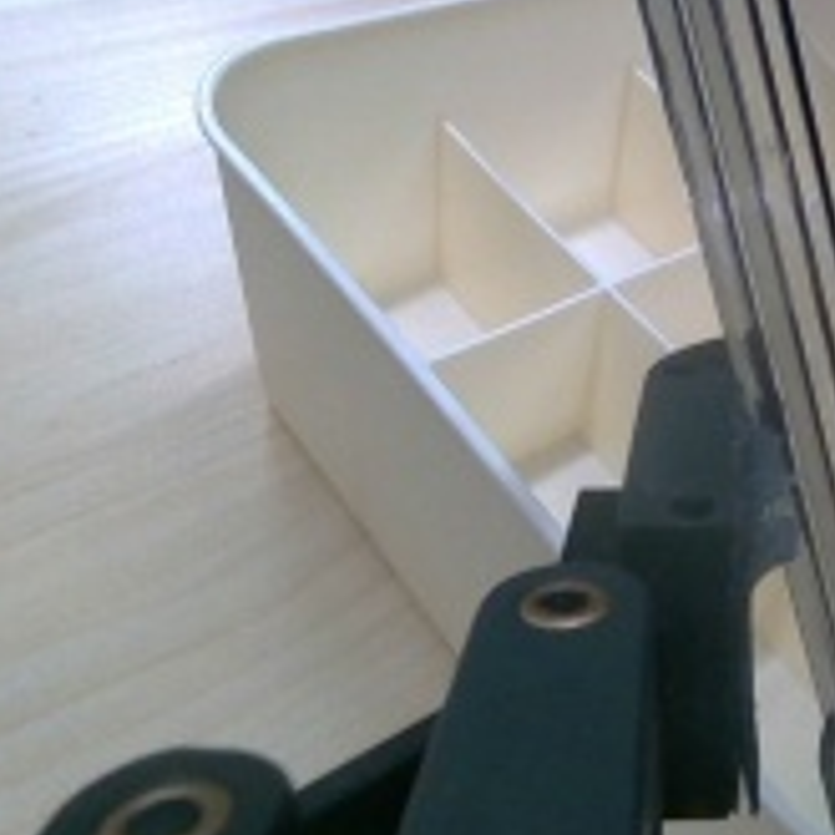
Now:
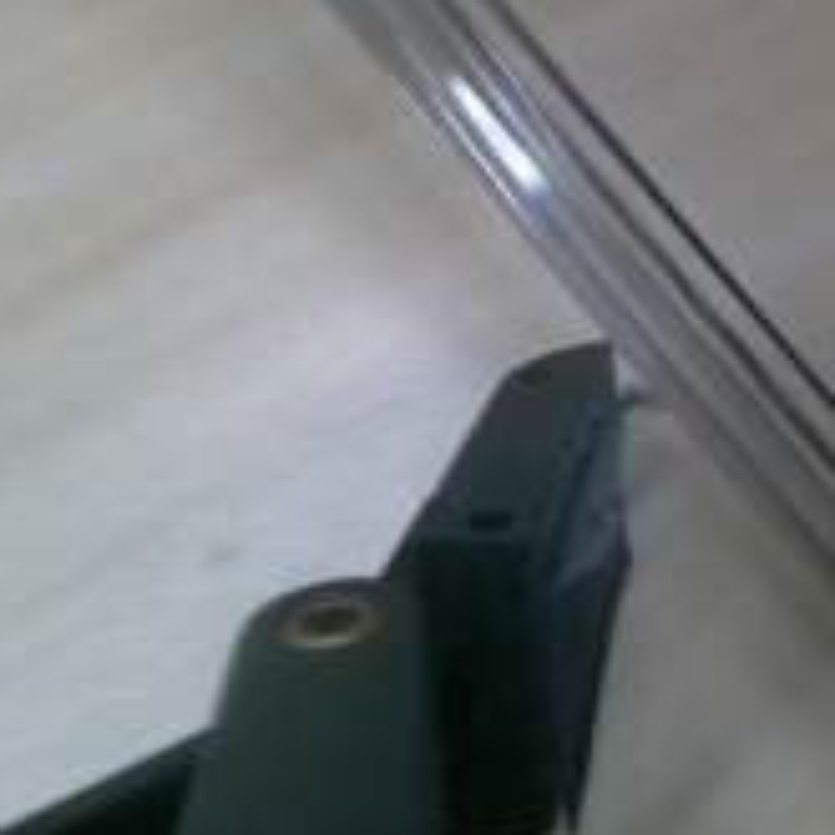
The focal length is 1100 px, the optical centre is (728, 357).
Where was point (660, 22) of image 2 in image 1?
out of view
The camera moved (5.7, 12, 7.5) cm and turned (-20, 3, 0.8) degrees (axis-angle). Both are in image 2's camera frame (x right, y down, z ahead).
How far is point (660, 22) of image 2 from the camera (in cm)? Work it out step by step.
Match in image 1: out of view, so can't triangulate
Depth ≈ 13.7 cm
